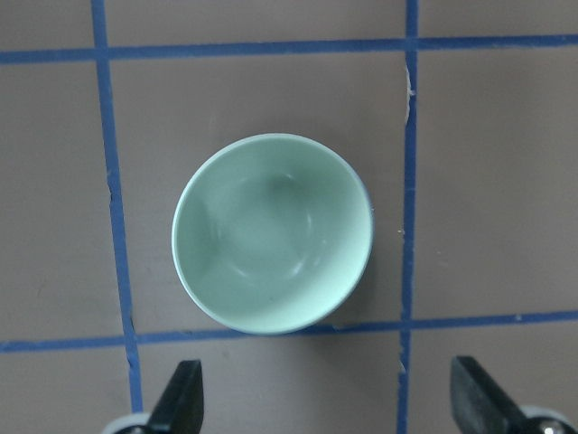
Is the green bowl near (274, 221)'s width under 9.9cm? no
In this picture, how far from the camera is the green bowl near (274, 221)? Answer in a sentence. In camera coordinates, the green bowl near (274, 221) has a depth of 34.2cm.
